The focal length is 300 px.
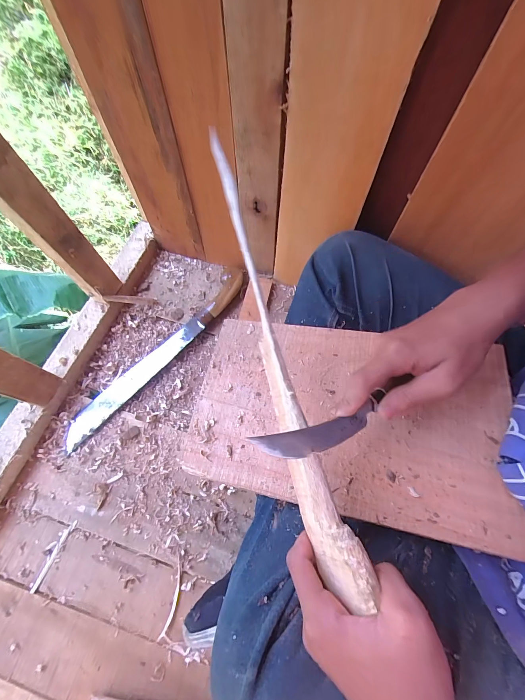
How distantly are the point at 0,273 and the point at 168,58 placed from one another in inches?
50.75

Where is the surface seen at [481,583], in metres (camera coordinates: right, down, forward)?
(0.194, 0.207, 0.264)

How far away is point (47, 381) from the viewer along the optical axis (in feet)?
1.51

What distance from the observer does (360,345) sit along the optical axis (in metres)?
0.36

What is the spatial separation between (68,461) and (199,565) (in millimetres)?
260

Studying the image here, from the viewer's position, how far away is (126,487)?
1.520 feet

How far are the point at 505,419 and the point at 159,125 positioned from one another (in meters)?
0.53

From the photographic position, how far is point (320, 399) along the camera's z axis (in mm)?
333

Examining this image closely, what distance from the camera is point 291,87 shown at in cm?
31.1

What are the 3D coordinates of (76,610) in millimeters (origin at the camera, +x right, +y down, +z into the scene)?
(-254, 354, 406)

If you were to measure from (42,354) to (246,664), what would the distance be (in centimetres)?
194.6

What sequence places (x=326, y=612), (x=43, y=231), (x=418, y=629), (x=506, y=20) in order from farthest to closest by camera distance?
1. (x=43, y=231)
2. (x=506, y=20)
3. (x=326, y=612)
4. (x=418, y=629)

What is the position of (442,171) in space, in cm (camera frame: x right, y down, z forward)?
(20.1, -19.9, 33.2)

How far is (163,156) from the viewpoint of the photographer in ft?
1.39

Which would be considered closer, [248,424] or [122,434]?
[248,424]

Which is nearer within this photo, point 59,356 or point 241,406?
point 241,406

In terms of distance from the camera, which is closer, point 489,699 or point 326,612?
point 326,612

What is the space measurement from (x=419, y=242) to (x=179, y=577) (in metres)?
0.59

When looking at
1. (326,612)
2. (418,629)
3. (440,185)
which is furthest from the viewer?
(440,185)

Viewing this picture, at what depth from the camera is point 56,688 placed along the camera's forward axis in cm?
37.2

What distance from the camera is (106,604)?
1.342 feet

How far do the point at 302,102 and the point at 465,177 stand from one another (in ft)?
0.64

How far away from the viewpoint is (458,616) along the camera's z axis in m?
0.25
